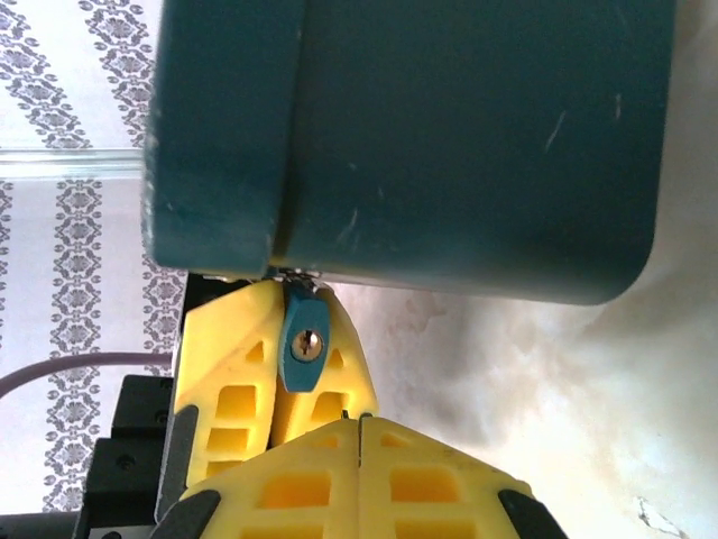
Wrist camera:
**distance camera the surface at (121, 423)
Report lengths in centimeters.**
The camera is 15.8 cm from the surface at (121, 423).

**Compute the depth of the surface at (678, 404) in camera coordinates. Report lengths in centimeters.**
Around 9.2 cm.

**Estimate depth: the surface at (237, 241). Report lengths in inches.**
Somewhere near 2.8 in.

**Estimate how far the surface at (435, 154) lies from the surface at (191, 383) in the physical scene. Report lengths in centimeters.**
It comes to 8.3 cm.

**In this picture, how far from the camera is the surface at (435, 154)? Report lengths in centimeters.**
The depth is 7.1 cm.

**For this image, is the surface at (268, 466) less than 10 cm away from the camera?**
yes

